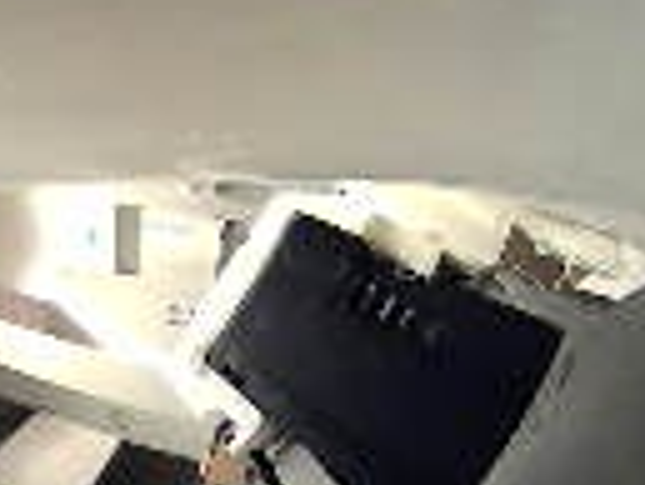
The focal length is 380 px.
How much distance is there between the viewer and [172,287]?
10.867 feet

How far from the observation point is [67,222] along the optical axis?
9.237ft

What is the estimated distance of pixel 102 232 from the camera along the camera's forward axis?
2.92 m

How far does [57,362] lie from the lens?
243.4 centimetres

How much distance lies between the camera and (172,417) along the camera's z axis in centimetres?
245.0

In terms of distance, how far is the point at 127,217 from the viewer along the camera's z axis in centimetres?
296.5

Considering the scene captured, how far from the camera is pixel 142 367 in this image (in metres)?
2.71

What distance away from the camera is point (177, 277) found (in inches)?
129.50

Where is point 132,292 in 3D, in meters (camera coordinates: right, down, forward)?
(-1.704, 0.505, 3.255)

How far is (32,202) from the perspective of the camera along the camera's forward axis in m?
2.67
